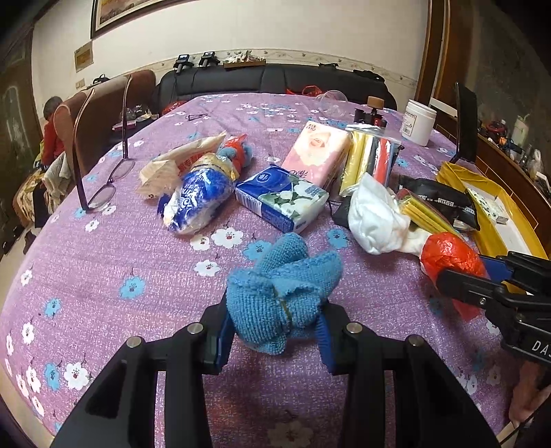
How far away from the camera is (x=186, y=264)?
15.5 cm

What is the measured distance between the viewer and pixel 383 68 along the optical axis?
4.009 ft

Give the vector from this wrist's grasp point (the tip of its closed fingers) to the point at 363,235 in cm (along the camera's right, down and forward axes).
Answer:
(6.3, -3.2, 1.0)

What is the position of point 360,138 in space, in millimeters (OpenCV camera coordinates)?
(96, -105, 207)

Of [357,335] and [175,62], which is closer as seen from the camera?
[357,335]

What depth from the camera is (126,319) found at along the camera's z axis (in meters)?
0.114

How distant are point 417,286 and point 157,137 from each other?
0.453m

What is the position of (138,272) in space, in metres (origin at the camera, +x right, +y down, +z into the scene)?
(-0.110, 0.032, 0.143)

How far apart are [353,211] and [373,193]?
0.096 feet

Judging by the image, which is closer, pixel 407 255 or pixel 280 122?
pixel 407 255

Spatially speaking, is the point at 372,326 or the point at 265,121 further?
the point at 265,121

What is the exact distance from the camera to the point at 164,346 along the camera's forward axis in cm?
6.8

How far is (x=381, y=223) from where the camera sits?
136 millimetres

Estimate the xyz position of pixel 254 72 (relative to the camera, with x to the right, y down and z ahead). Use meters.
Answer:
(-0.141, -1.113, 1.173)

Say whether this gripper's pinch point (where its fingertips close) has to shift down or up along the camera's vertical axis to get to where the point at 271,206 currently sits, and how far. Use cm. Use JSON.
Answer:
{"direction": "up", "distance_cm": 5.6}

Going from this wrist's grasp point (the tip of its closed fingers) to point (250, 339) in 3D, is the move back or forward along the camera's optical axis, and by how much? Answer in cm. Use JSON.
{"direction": "back", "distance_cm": 4.2}

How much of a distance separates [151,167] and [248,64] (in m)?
1.485

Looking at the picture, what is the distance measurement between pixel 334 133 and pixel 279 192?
90 mm

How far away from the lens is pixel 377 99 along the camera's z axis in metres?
0.316

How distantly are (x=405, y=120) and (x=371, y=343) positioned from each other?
0.563 m

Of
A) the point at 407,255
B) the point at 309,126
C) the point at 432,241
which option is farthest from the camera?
the point at 309,126

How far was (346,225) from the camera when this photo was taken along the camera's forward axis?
0.626 feet

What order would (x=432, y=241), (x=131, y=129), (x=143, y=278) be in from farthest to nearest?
(x=131, y=129)
(x=143, y=278)
(x=432, y=241)

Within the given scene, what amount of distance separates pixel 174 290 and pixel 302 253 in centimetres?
9.9

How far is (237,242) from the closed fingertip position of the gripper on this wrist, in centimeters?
6.0

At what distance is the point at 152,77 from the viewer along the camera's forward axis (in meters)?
1.190

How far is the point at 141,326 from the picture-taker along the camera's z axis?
11.4 cm
